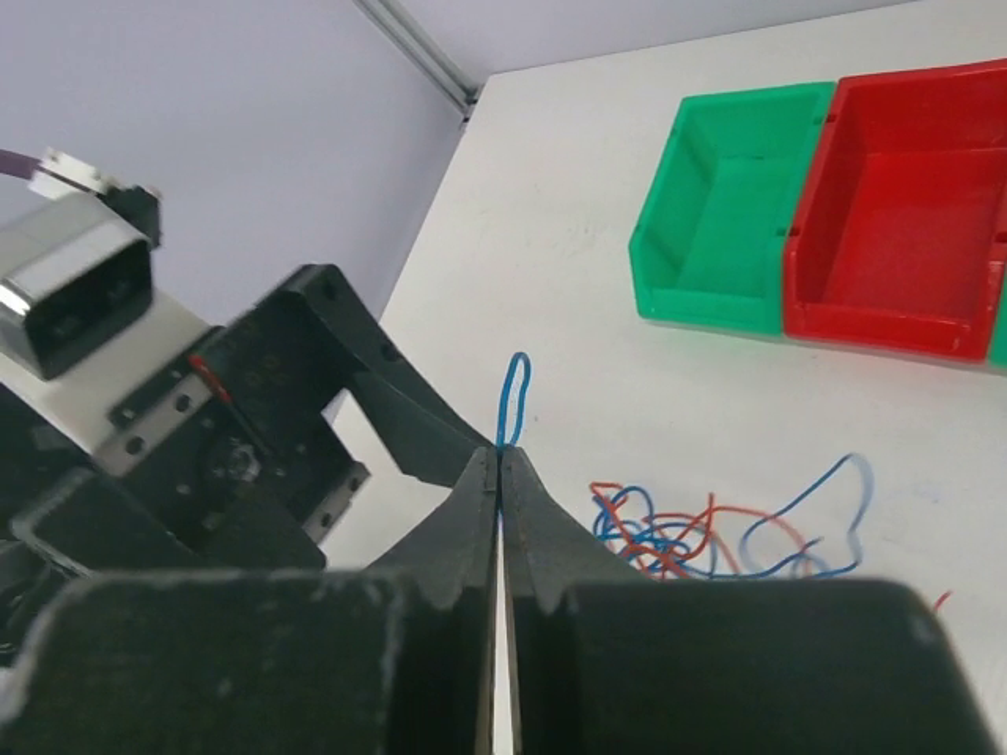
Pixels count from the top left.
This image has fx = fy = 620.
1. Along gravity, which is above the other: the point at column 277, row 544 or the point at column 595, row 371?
the point at column 277, row 544
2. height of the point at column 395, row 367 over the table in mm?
314 mm
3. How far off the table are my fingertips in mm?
349 mm
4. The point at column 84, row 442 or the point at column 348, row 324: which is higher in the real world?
the point at column 84, row 442
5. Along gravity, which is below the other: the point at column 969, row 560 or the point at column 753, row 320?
the point at column 969, row 560
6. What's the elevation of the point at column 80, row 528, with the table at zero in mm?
396 mm
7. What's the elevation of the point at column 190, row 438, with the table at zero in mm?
366 mm
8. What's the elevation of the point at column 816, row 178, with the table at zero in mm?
79 mm
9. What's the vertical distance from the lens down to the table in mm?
465 mm
